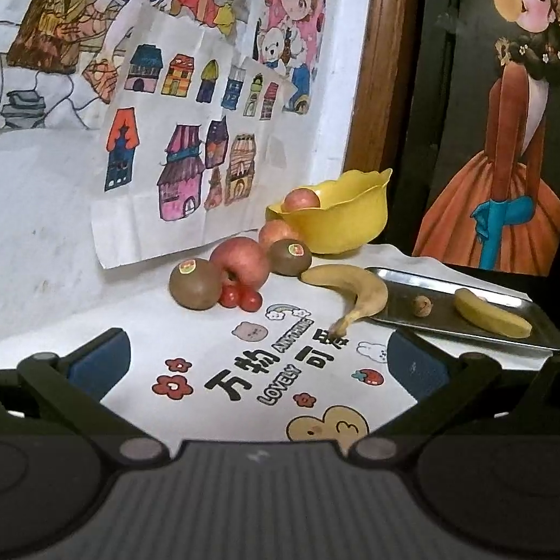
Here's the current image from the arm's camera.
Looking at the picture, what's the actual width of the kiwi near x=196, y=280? The width across the kiwi near x=196, y=280 works out to 5.8 centimetres.
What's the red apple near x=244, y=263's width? The breadth of the red apple near x=244, y=263 is about 7.1 centimetres.
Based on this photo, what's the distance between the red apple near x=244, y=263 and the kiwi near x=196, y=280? The distance separating the red apple near x=244, y=263 and the kiwi near x=196, y=280 is roughly 6.5 centimetres.
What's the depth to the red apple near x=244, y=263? The red apple near x=244, y=263 lies at roughly 45.9 centimetres from the camera.
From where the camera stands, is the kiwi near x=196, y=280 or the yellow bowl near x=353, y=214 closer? Between the kiwi near x=196, y=280 and the yellow bowl near x=353, y=214, the one closer to the camera is the kiwi.
